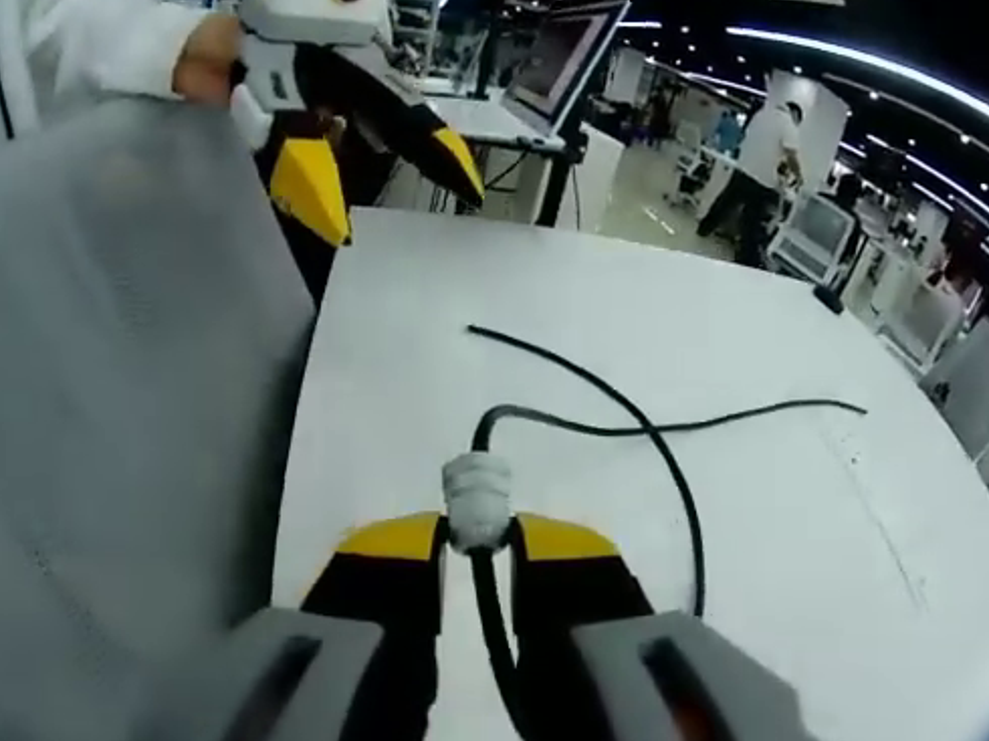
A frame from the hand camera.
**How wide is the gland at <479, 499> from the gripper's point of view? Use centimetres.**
2.0 centimetres

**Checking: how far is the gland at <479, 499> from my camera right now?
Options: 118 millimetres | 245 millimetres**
118 millimetres

